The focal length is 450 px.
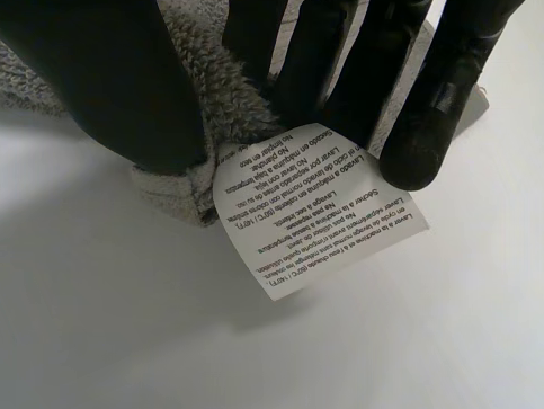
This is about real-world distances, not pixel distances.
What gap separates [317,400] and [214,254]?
2.45 inches

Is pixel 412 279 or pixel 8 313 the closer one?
pixel 8 313

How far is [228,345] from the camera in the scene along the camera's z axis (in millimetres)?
149

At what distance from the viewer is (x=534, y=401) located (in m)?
0.214

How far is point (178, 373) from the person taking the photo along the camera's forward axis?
13.9 centimetres

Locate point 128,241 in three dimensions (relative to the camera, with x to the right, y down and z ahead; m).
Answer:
(-0.047, 0.012, 0.146)

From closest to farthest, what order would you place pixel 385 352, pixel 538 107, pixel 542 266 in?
pixel 385 352 < pixel 542 266 < pixel 538 107

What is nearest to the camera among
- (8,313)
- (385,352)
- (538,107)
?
(8,313)

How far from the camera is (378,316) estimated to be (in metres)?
0.188

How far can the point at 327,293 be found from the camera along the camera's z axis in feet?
0.587

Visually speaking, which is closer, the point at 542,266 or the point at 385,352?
the point at 385,352

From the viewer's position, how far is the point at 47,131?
147 millimetres

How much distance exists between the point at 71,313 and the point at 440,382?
14.8cm

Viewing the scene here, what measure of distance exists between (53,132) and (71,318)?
0.203ft

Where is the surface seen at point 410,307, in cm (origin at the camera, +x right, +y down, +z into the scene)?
(6.1, 4.5, 19.9)

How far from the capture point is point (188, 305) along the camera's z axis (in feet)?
0.484

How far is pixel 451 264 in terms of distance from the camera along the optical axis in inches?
8.74

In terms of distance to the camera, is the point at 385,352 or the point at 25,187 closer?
the point at 25,187

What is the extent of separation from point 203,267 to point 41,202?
0.056 m

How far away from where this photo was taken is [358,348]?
176mm

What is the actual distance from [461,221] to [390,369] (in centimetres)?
9.9

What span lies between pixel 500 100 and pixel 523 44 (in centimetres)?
14.6

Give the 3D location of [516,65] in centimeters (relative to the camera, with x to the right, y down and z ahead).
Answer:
(21.9, -12.4, 38.8)
